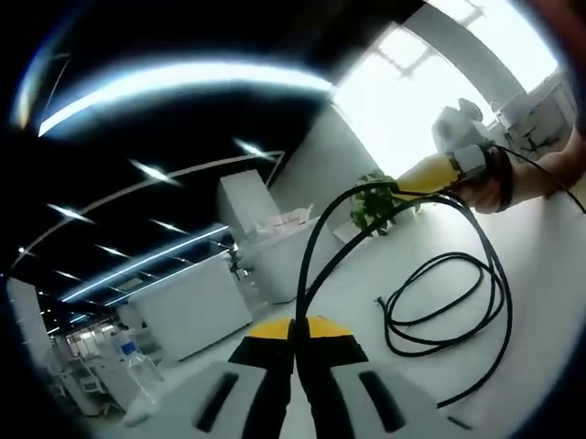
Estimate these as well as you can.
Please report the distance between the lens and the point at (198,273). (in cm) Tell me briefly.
The point at (198,273) lies at roughly 56.9 cm from the camera.
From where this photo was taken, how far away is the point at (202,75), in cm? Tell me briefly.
The depth of the point at (202,75) is 126.4 cm.
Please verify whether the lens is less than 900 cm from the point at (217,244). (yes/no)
yes
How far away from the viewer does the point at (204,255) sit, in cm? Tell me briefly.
From the lens, the point at (204,255) is about 453.8 cm away.
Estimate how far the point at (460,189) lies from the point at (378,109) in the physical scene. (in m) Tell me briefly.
The distance of the point at (378,109) from the point at (460,189) is about 2.581 m.
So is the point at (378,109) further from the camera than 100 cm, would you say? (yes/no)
yes
